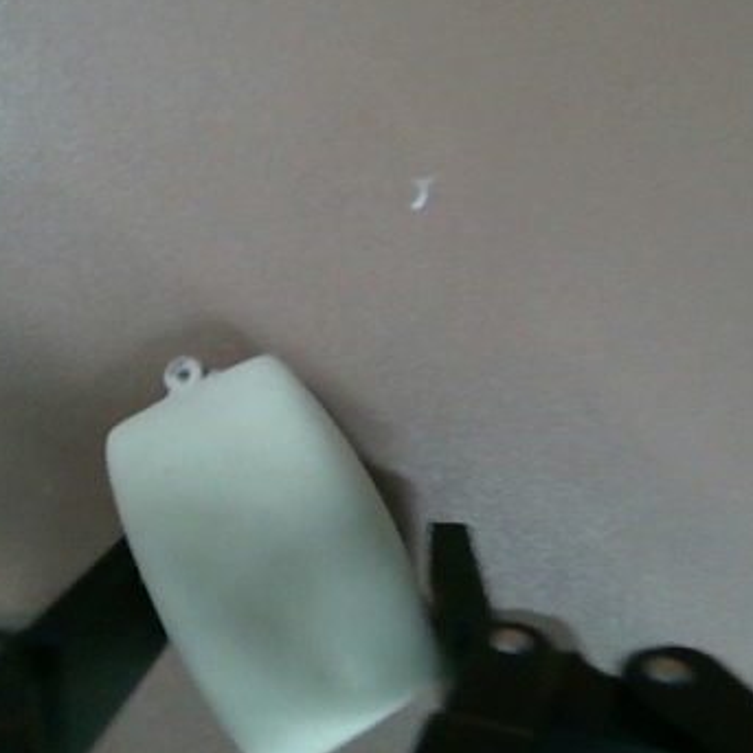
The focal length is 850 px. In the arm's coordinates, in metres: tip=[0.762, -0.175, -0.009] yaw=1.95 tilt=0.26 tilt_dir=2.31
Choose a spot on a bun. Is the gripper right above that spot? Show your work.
Bun: at (268, 563)
Where the gripper would land: (293, 598)
Error right in the image ~ -0.009 m
Error up in the image ~ 0.020 m
Image right, in the arm's axes = (cos(yaw), sin(yaw)) = (cos(1.95), sin(1.95)) = (-0.370, 0.929)
Image up, in the arm's axes = (-sin(yaw), cos(yaw)) = (-0.929, -0.370)
Move = error right * image right + error up * image up = -0.009 * (-0.370, 0.929) + 0.020 * (-0.929, -0.370) = (-0.015, -0.016) m
New position = tip + move = (0.762, -0.175) + (-0.015, -0.016) = (0.747, -0.191) m
Length of the move = sqrt((-0.015)**2 + (-0.016)**2) = 0.022 m
Lined up (within 0.02 m)? 0.022 >= 0.02, so no
